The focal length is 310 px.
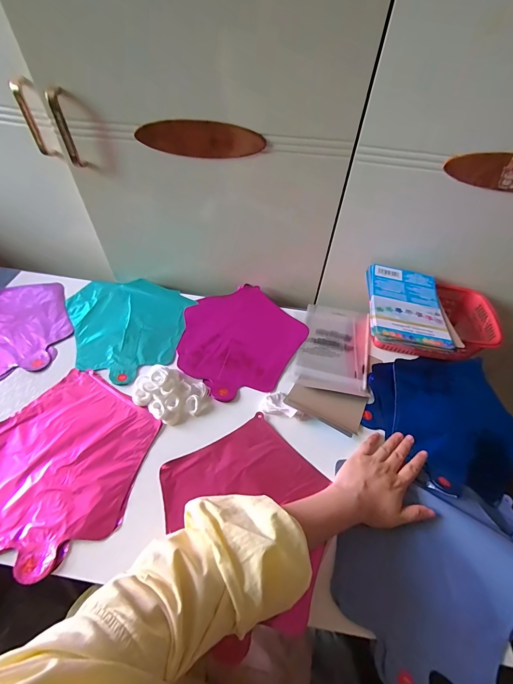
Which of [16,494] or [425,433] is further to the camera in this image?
[425,433]

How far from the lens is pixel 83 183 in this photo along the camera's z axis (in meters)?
0.549

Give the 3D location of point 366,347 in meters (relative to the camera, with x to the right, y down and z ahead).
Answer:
(0.205, 0.010, 0.581)

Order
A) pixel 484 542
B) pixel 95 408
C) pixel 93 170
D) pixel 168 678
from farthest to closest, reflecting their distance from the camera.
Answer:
pixel 93 170, pixel 95 408, pixel 484 542, pixel 168 678

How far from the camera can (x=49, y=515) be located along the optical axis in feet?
1.273

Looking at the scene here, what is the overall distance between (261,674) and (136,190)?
79.4cm

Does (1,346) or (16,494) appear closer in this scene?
(16,494)

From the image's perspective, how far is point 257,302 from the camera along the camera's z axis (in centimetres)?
63.9

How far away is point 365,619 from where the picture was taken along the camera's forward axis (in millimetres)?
343

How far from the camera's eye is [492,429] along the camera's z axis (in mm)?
501

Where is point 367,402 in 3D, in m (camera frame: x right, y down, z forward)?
(0.184, 0.099, 0.513)

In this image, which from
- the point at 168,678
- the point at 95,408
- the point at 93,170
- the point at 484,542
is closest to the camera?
the point at 168,678

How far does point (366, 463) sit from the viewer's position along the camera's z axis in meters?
0.424

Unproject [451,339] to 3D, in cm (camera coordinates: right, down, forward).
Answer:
(29.8, -0.4, 47.4)

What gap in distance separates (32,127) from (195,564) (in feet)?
2.235

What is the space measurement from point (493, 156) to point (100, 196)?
64.1 cm

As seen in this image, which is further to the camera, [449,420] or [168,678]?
[449,420]

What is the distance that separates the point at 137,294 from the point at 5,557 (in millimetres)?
458

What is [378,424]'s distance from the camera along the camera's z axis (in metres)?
0.489

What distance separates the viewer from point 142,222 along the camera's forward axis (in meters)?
0.665

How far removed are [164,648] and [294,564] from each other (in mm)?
117

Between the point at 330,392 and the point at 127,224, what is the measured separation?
52.9 centimetres

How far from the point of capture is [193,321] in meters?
0.609
